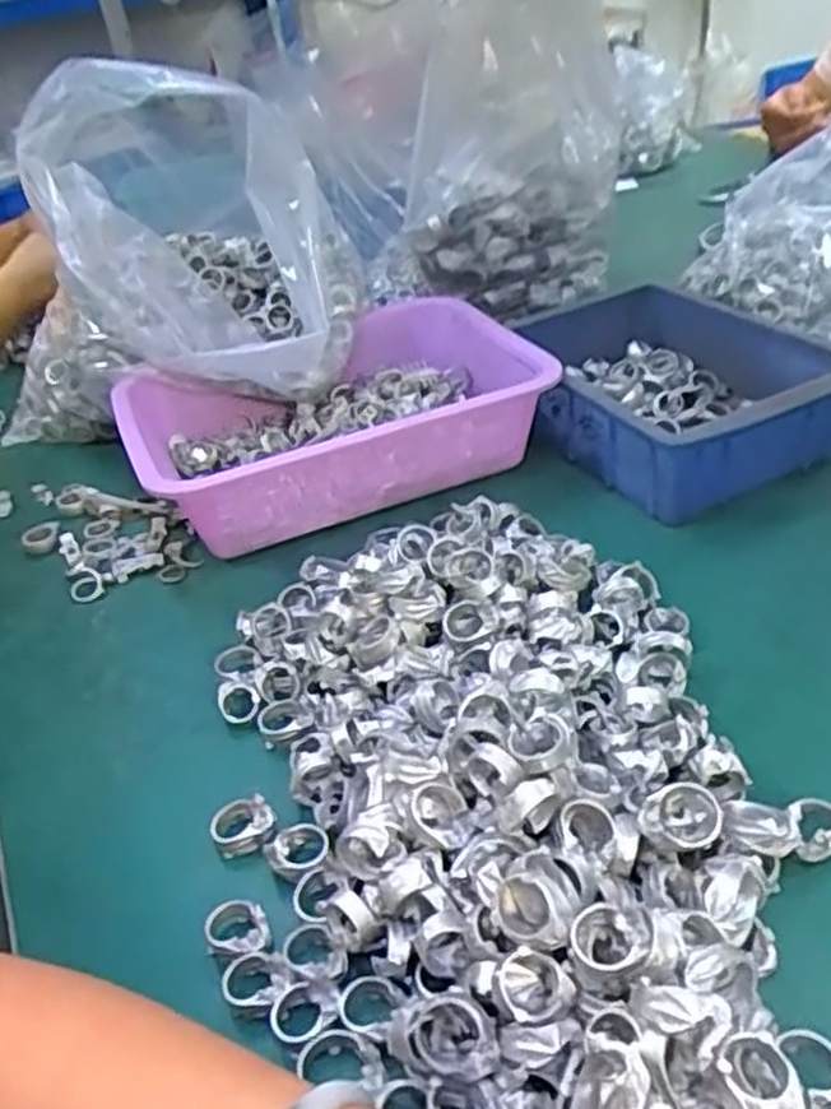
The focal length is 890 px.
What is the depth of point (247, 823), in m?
0.412
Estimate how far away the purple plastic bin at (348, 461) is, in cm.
68.6
